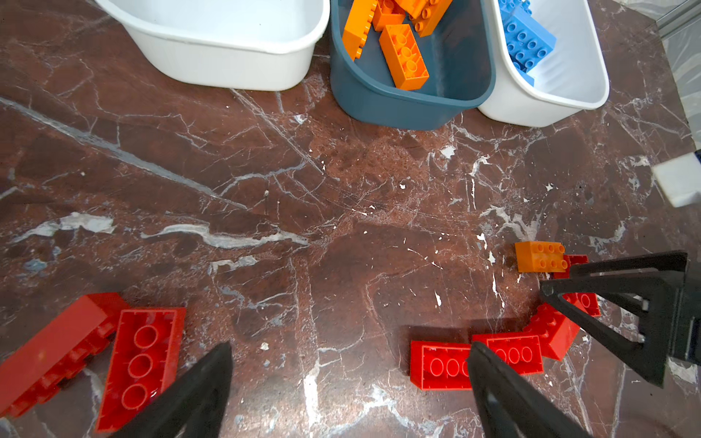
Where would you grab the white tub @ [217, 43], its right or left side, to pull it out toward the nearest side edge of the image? Left.
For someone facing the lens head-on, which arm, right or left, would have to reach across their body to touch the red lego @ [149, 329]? Left.
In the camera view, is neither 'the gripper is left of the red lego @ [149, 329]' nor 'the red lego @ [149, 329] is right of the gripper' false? No.
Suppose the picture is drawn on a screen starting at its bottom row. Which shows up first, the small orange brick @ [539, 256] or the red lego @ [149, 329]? The red lego.
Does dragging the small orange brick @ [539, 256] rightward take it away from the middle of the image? Yes.
